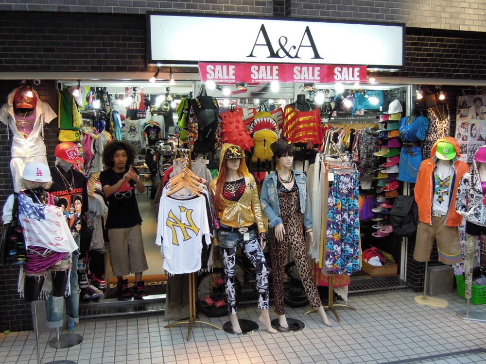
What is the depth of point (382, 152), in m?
6.012
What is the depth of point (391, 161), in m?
5.794
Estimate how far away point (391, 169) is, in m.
5.881
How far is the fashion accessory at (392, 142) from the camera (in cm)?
583.5
